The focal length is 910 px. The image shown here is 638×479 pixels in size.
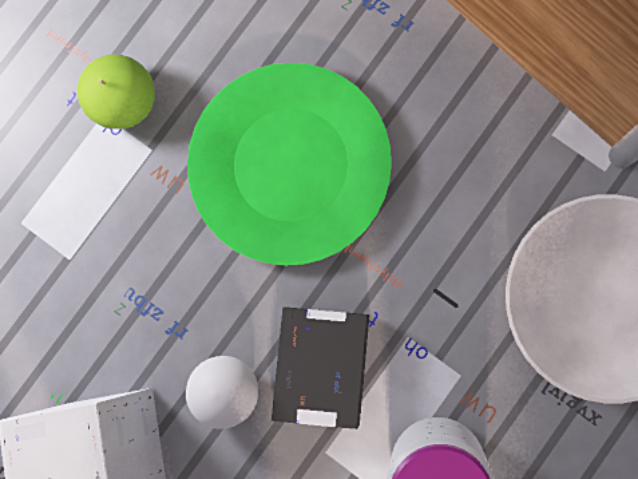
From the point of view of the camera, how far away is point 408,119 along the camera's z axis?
766 mm

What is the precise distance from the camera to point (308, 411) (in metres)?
0.727

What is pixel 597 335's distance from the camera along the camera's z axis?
28.72 inches

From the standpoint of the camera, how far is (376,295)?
757 mm

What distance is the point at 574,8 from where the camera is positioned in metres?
0.741

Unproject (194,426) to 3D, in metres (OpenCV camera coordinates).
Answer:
(-0.101, 0.153, 0.765)

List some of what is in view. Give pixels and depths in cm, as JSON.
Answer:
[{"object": "bowl", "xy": [610, 299], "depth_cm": 73.1}, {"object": "box", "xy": [80, 458], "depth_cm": 64.1}, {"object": "ball", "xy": [222, 392], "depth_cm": 70.8}]

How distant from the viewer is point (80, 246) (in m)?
0.789

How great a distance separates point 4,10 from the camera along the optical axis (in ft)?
2.674

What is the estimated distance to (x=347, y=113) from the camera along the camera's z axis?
2.499ft

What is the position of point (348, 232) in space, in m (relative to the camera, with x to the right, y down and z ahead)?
(0.025, -0.006, 0.751)
